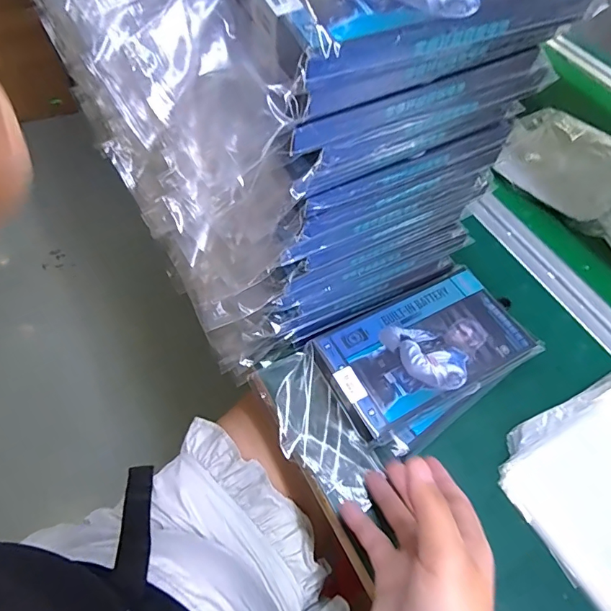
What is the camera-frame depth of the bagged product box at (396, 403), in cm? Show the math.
Edges: (289, 458), (482, 284)
True span across the view: about 21.6 cm
Span in pixels = sqrt((482 - 289)^2 + (458 - 284)^2) = 260 px
Focal length: about 450 px
Distance = focal length * true span / span in pixels = 450 * 21.6 / 260 = 37.4 cm
